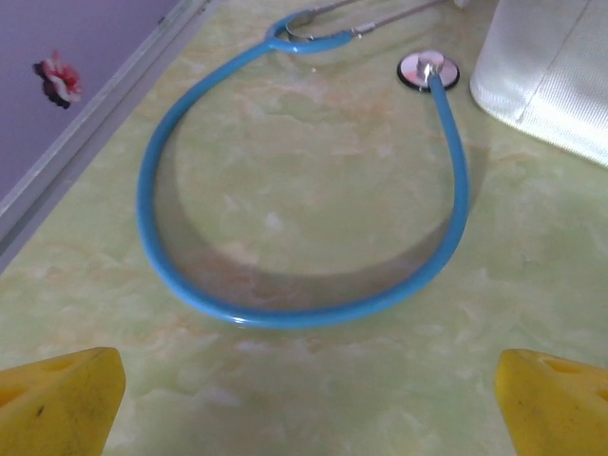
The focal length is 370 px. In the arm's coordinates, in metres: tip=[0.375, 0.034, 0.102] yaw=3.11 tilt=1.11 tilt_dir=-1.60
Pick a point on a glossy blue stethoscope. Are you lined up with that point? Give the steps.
Glossy blue stethoscope: at (285, 316)
Going straight down, the gripper lands at: (309, 401)
Offset right in the picture ≈ -0.012 m
Offset up in the picture ≈ 0.037 m
Picture right, in the arm's axes = (cos(yaw), sin(yaw)) = (cos(3.11), sin(3.11)) = (-1.000, 0.032)
Picture up, in the arm's axes = (-sin(yaw), cos(yaw)) = (-0.032, -1.000)
Move = offset right * picture right + offset up * picture up = -0.012 * (-1.000, 0.032) + 0.037 * (-0.032, -1.000) = (0.011, -0.037) m
Target = tip + move = (0.375, 0.034) + (0.011, -0.037) = (0.386, -0.003) m
Distance to move = sqrt(0.011^2 + (-0.037)^2) = 0.039 m
Lined up (within 0.02 m)? 0.039 >= 0.02, so no
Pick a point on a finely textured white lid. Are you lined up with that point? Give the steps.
Finely textured white lid: at (551, 85)
Going straight down, the gripper lands at: (309, 401)
Offset right in the picture ≈ 0.138 m
Offset up in the picture ≈ 0.162 m
Picture right, in the arm's axes = (cos(yaw), sin(yaw)) = (cos(3.11), sin(3.11)) = (-1.000, 0.032)
Picture up, in the arm's axes = (-sin(yaw), cos(yaw)) = (-0.032, -1.000)
Move = offset right * picture right + offset up * picture up = 0.138 * (-1.000, 0.032) + 0.162 * (-0.032, -1.000) = (-0.143, -0.158) m
Target = tip + move = (0.375, 0.034) + (-0.143, -0.158) = (0.232, -0.124) m
Distance to move = sqrt((-0.143)^2 + (-0.158)^2) = 0.213 m
Lined up (within 0.02 m)? 0.213 >= 0.02, so no
